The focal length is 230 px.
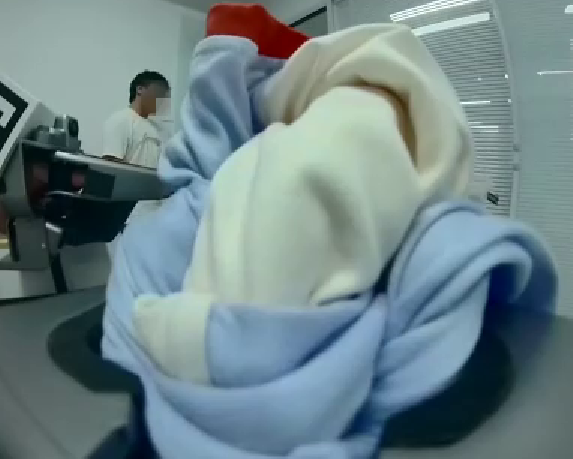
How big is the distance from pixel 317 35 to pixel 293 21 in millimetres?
279

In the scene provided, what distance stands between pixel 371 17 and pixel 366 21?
42 mm

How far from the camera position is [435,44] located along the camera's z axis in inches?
33.48

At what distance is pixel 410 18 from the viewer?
34.37 inches

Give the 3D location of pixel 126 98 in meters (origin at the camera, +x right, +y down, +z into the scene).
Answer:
(-1.068, -0.824, 1.108)

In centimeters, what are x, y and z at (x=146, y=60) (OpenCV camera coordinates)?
(-98.0, -113.2, 109.9)

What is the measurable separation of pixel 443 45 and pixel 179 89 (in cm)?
174.8

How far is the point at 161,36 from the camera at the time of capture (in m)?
1.10

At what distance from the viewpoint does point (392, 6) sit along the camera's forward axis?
0.90 meters

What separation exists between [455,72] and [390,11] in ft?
1.89

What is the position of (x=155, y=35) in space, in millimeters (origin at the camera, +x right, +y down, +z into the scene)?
(-945, -1357, 1068)

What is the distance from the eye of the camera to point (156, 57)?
113.7cm

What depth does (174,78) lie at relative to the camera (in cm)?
128.0

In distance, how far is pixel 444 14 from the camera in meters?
0.74

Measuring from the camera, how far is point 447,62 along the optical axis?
852 mm

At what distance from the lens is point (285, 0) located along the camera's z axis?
4.358 ft
